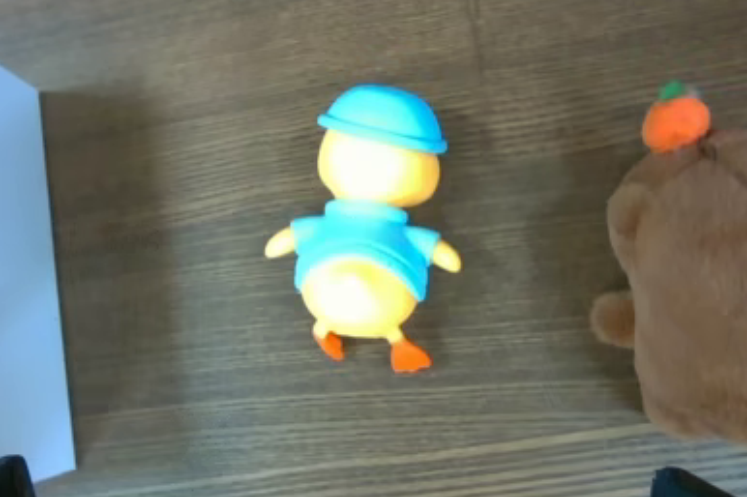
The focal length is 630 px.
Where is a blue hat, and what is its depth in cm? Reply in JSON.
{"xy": [380, 113], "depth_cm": 24.7}
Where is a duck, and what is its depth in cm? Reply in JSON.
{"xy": [366, 254], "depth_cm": 23.6}
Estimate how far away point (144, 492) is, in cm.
28.5
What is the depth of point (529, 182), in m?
0.280
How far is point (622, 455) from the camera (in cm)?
26.0
